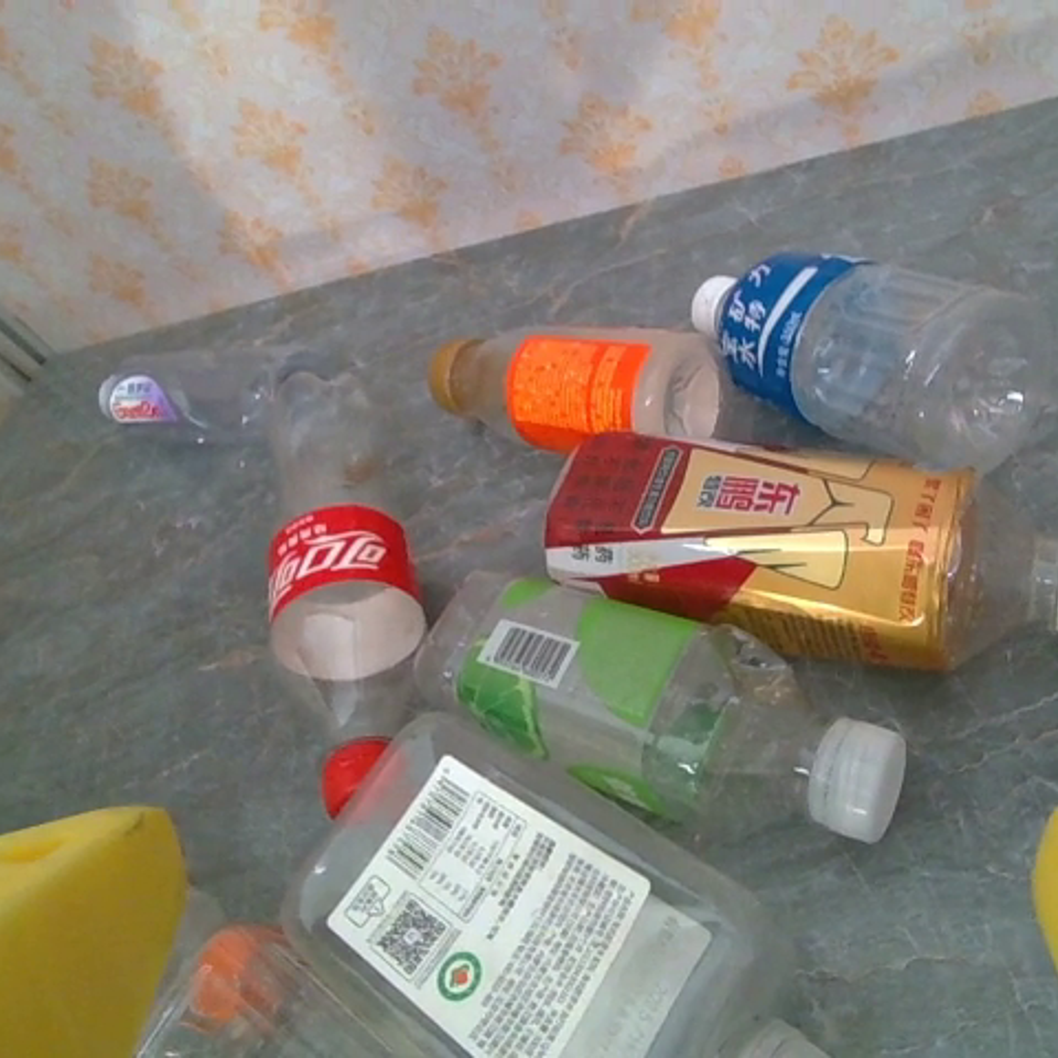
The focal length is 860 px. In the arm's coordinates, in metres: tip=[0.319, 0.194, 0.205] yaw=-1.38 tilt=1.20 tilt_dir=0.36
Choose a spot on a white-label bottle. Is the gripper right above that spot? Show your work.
White-label bottle: at (497, 893)
Where the gripper would land: below the image
Gap right in the image ≈ -0.090 m
Gap up in the image ≈ 0.045 m
Image right, in the arm's axes = (cos(yaw), sin(yaw)) = (cos(-1.38), sin(-1.38)) = (0.190, -0.982)
Image up, in the arm's axes = (-sin(yaw), cos(yaw)) = (0.982, 0.190)
Move = gap right × image right + gap up × image up = -0.090 × (0.190, -0.982) + 0.045 × (0.982, 0.190) = (0.027, 0.097) m
Target = tip + move = (0.319, 0.194) + (0.027, 0.097) = (0.346, 0.291) m
Distance to move = √(0.027² + 0.097²) = 0.101 m
Lined up (within 0.02 m)? 0.101 ≥ 0.02, so no
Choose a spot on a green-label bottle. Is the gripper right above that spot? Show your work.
Green-label bottle: at (618, 706)
Where the gripper would land: below the image
Gap right in the image ≈ -0.049 m
Gap up in the image ≈ 0.092 m
Image right, in the arm's axes = (cos(yaw), sin(yaw)) = (cos(-1.38), sin(-1.38)) = (0.190, -0.982)
Image up, in the arm's axes = (-sin(yaw), cos(yaw)) = (0.982, 0.190)
Move = gap right × image right + gap up × image up = -0.049 × (0.190, -0.982) + 0.092 × (0.982, 0.190) = (0.081, 0.066) m
Target = tip + move = (0.319, 0.194) + (0.081, 0.066) = (0.400, 0.260) m
Distance to move = √(0.081² + 0.066²) = 0.104 m
Lined up (within 0.02 m)? 0.104 ≥ 0.02, so no
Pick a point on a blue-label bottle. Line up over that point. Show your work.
Blue-label bottle: at (871, 355)
Where the gripper would land: below the image
Gap right in the image ≈ 0.049 m
Gap up in the image ≈ 0.204 m
Image right, in the arm's axes = (cos(yaw), sin(yaw)) = (cos(-1.38), sin(-1.38)) = (0.190, -0.982)
Image up, in the arm's axes = (-sin(yaw), cos(yaw)) = (0.982, 0.190)
Move = gap right × image right + gap up × image up = 0.049 × (0.190, -0.982) + 0.204 × (0.982, 0.190) = (0.210, -0.009) m
Target = tip + move = (0.319, 0.194) + (0.210, -0.009) = (0.529, 0.185) m
Distance to move = √(0.210² + (-0.009)²) = 0.210 m
Lined up to begin with (within 0.02 m)? 0.210 ≥ 0.02, so no
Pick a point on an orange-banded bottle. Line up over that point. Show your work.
Orange-banded bottle: at (585, 389)
Where the gripper would land: below the image
Gap right in the image ≈ -0.061 m
Gap up in the image ≈ 0.237 m
Image right, in the arm's axes = (cos(yaw), sin(yaw)) = (cos(-1.38), sin(-1.38)) = (0.190, -0.982)
Image up, in the arm's axes = (-sin(yaw), cos(yaw)) = (0.982, 0.190)
Move = gap right × image right + gap up × image up = -0.061 × (0.190, -0.982) + 0.237 × (0.982, 0.190) = (0.221, 0.105) m
Target = tip + move = (0.319, 0.194) + (0.221, 0.105) = (0.540, 0.299) m
Distance to move = √(0.221² + 0.105²) = 0.245 m
Lined up to begin with (within 0.02 m)? 0.245 ≥ 0.02, so no
